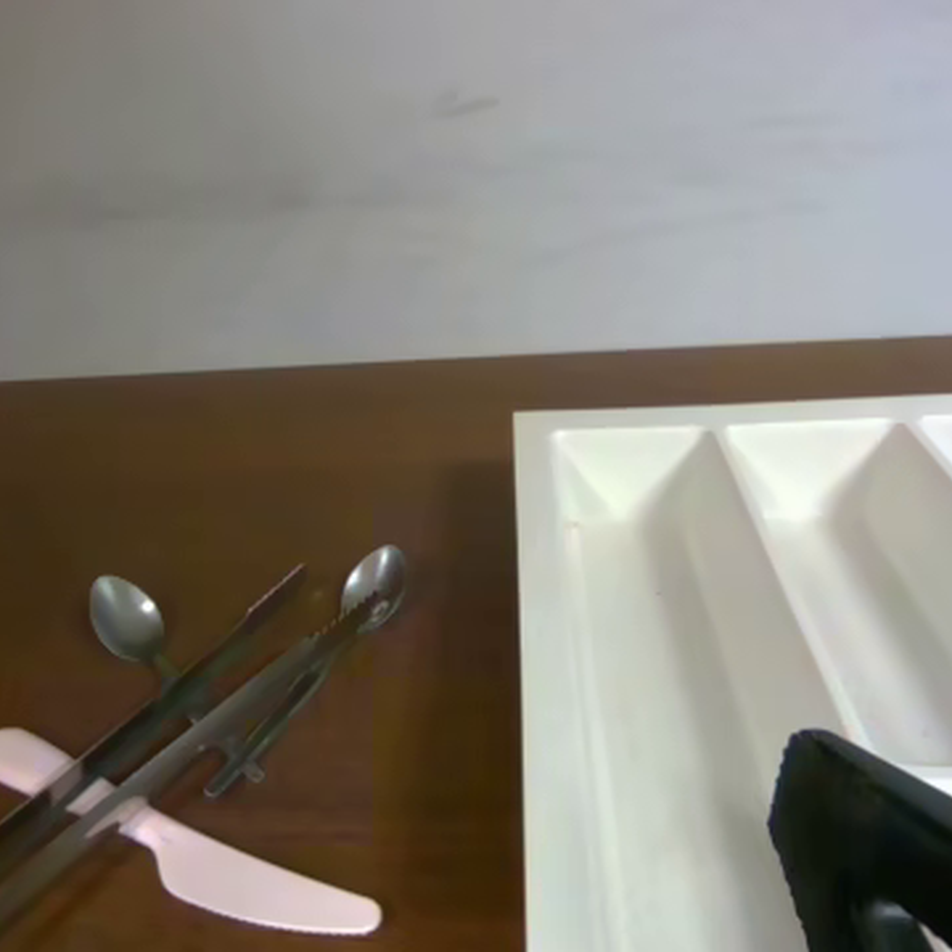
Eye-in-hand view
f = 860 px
If the gripper moves 22cm in the direction it points, is it still short of the pale pink plastic knife, or not? Yes or no?
=> No.
Lateral offset, tool tip to the pale pink plastic knife?
=> My estimate is 5.1cm to the left.
Need the vertical delta between the gripper's pointing axis and the pale pink plastic knife in end-effector coordinates.
=> Approximately 16.3cm down.
